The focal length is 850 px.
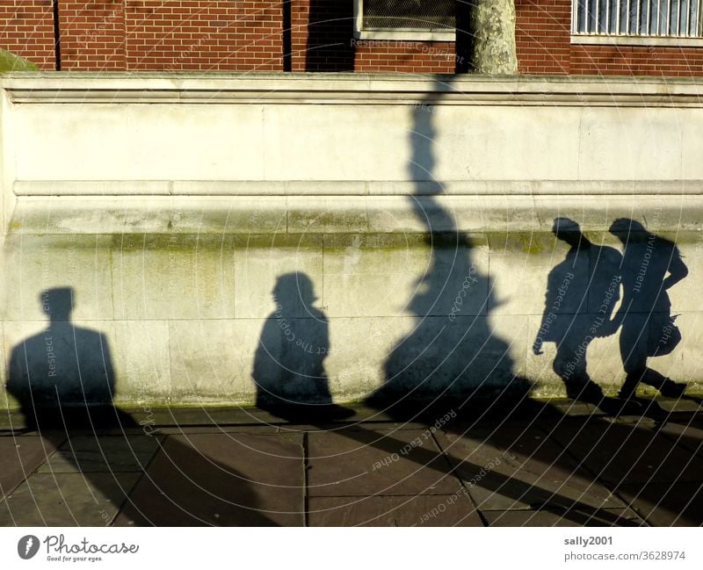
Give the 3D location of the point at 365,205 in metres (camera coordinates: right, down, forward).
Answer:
(0.13, -0.76, 8.11)

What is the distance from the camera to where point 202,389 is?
7.93m

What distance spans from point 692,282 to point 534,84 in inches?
96.6

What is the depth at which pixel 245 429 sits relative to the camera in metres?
7.34

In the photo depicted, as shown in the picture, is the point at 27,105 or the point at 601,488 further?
the point at 27,105

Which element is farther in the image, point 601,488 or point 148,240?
point 148,240

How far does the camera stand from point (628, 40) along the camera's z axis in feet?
42.5

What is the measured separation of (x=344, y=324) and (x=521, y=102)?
9.03 ft

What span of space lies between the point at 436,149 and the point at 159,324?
10.2 ft

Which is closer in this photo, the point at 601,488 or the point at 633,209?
the point at 601,488

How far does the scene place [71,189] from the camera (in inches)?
312

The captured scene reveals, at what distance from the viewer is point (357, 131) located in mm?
8125

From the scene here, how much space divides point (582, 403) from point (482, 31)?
410 centimetres

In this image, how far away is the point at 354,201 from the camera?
319 inches

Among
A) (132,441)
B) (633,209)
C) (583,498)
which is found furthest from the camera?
(633,209)

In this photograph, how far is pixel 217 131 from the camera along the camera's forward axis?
801 centimetres

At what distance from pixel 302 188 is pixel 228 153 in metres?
0.78

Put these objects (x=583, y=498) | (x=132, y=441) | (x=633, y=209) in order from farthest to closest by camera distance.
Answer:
(x=633, y=209) → (x=132, y=441) → (x=583, y=498)

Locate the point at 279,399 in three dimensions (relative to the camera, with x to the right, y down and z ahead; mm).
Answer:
(-683, 1076, 7980)

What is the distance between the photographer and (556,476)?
20.1ft

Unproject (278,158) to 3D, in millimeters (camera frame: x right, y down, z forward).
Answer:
(-700, -1207, 8086)

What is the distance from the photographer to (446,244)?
8.02m

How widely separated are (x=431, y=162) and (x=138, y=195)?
9.21 ft
